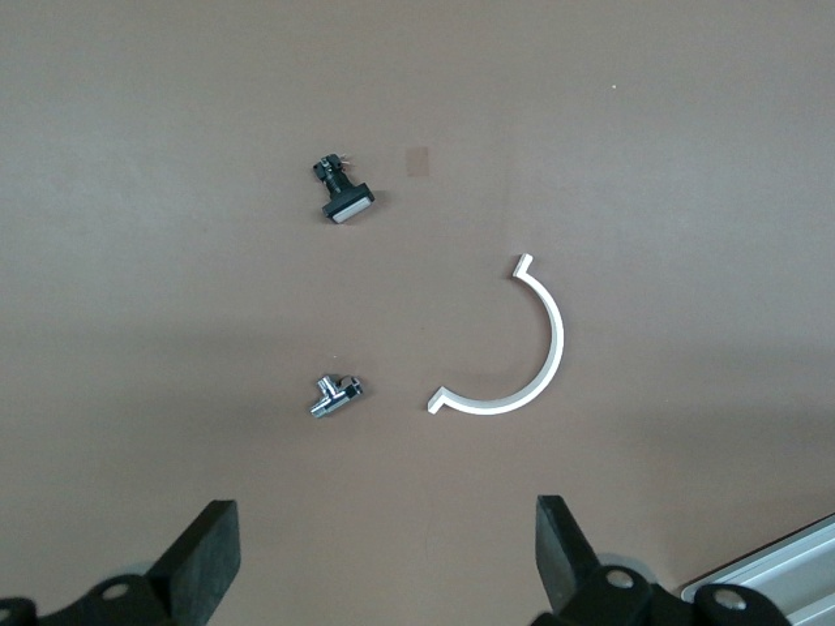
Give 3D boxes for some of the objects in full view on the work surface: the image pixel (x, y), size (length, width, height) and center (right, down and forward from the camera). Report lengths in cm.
- silver metal tee connector: [334, 395]; [6.1, 3.6, 1.7]; [-9.1, 8.4, 54.4] cm

